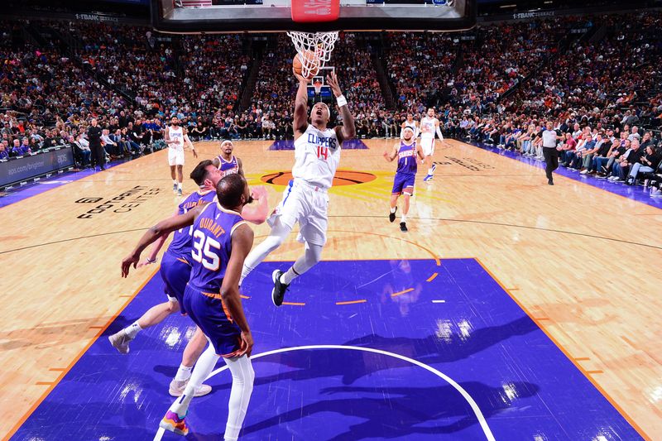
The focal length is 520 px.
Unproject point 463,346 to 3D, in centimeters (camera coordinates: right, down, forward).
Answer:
(131, 124, 509)

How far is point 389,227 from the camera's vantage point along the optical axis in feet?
31.5

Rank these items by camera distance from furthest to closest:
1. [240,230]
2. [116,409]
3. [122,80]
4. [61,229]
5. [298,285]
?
[122,80] → [61,229] → [298,285] → [116,409] → [240,230]

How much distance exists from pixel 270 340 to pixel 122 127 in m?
20.4

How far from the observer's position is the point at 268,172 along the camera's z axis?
53.0 ft

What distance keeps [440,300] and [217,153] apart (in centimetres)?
1691

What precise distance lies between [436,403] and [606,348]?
2.05 meters

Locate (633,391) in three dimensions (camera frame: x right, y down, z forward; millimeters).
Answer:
(2511, 1422, 4297)

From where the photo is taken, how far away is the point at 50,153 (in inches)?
632

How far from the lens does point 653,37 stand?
96.8 feet

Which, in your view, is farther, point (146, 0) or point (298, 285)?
point (146, 0)

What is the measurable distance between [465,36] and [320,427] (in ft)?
121

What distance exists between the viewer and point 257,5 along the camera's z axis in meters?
10.6

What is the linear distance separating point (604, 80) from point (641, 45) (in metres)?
4.34

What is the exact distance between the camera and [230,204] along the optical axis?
3312 mm

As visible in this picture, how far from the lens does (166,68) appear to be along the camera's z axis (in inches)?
1315

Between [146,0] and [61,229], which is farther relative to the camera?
[146,0]

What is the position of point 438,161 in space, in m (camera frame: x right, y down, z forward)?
(3.93, -2.14, 18.84)

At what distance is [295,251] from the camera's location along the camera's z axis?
8.21 meters

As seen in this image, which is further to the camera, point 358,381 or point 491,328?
point 491,328

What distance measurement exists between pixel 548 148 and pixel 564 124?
6640mm

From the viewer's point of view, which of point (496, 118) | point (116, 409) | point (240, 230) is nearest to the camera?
point (240, 230)

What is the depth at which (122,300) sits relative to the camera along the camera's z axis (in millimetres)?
6293
